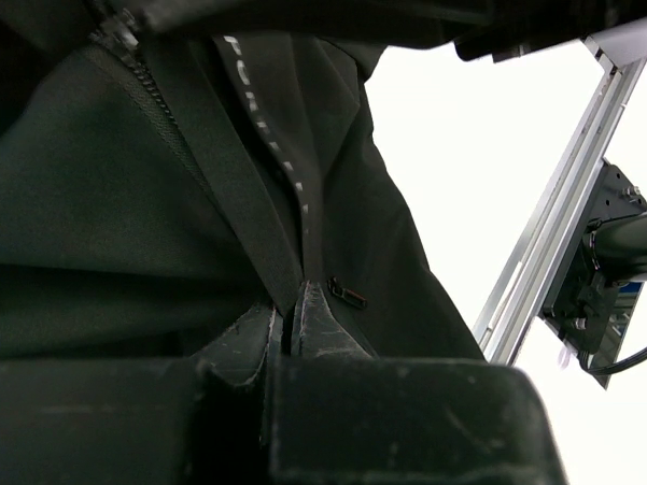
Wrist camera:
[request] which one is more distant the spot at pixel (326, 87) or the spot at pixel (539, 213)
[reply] the spot at pixel (539, 213)
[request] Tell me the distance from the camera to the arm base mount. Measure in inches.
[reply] approximately 15.8 inches
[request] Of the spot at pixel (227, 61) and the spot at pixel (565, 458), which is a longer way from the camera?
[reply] the spot at pixel (565, 458)
